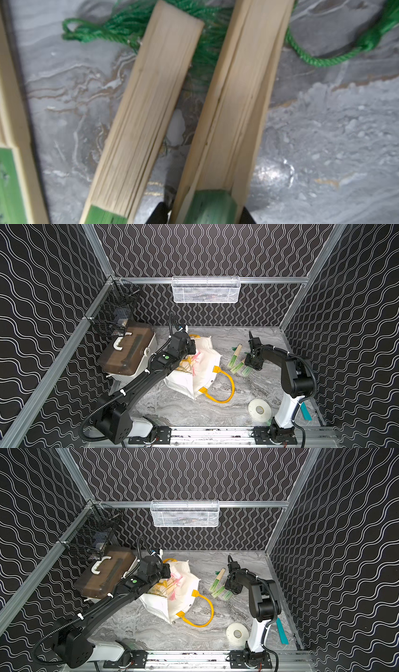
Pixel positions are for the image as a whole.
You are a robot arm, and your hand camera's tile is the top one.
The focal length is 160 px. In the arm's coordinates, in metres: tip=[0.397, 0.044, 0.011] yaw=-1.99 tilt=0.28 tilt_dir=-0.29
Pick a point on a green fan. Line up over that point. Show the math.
Green fan: at (231, 105)
Spot straight below the gripper: (203, 212)
Error right in the picture ≈ 0.013 m
Error up in the picture ≈ 0.062 m
Picture right, in the arm's axes = (cos(yaw), sin(yaw)) = (cos(-1.99), sin(-1.99)) = (-0.407, -0.913)
Picture up, in the arm's axes = (-sin(yaw), cos(yaw)) = (0.913, -0.407)
Move = error right × picture right + error up × picture up = 0.013 × (-0.407, -0.913) + 0.062 × (0.913, -0.407) = (0.051, -0.037) m
Target = tip + move = (0.397, 0.044) + (0.051, -0.037) = (0.448, 0.007) m
Distance to move = √(0.051² + (-0.037)²) = 0.063 m
Lined up before the move (within 0.02 m)? 0.063 ≥ 0.02, so no
